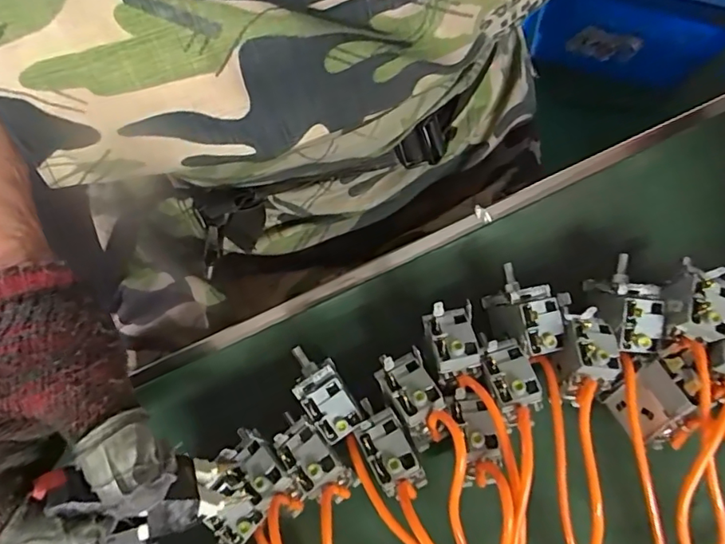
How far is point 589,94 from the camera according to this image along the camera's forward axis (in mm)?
1262

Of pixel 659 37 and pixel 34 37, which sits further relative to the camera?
pixel 659 37

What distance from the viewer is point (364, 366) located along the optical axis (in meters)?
0.33

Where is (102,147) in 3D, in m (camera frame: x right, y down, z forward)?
(-0.115, -0.055, 0.231)

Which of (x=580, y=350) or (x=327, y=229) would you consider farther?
(x=327, y=229)

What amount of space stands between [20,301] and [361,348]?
7.38 inches

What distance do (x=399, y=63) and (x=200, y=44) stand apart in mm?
87

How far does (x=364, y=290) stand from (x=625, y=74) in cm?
111.9

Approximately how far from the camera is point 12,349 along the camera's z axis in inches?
9.08

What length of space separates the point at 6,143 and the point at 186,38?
0.18m

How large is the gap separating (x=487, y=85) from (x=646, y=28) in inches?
38.05

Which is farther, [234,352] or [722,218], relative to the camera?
[722,218]

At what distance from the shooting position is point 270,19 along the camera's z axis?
0.21 metres

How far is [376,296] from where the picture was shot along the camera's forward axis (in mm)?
343

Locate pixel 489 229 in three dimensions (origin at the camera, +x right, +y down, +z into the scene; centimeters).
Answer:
(8.5, -2.8, 34.8)

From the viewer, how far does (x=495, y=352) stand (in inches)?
11.28

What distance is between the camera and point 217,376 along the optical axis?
347mm

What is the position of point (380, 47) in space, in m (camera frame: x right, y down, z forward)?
(0.008, -0.097, 0.226)

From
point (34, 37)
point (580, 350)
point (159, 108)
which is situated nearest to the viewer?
point (34, 37)

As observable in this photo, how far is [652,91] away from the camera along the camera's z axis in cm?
112.4

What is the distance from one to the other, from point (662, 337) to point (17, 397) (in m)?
0.32

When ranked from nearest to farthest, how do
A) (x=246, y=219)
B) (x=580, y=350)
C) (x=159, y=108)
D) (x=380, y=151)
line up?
1. (x=159, y=108)
2. (x=580, y=350)
3. (x=380, y=151)
4. (x=246, y=219)

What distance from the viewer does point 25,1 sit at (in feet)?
0.59
